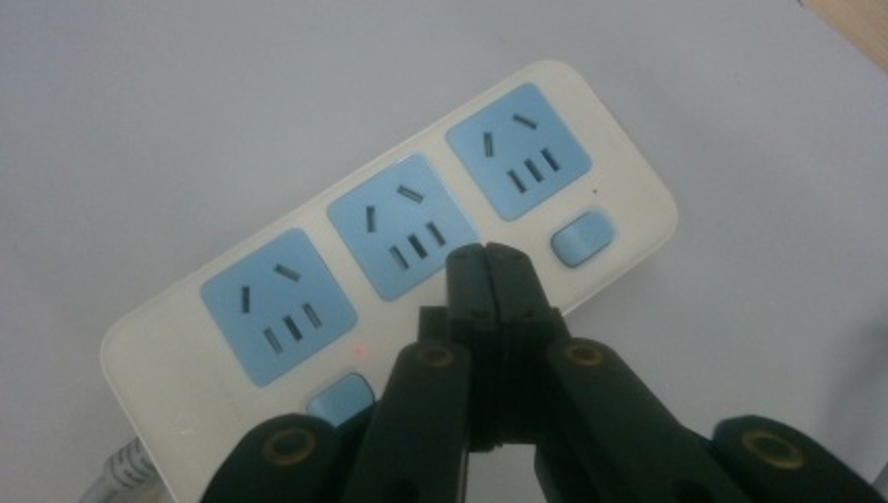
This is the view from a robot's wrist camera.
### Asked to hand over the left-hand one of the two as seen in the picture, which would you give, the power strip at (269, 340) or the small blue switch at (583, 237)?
the power strip

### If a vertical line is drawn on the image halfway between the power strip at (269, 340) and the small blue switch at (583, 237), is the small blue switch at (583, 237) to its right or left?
right

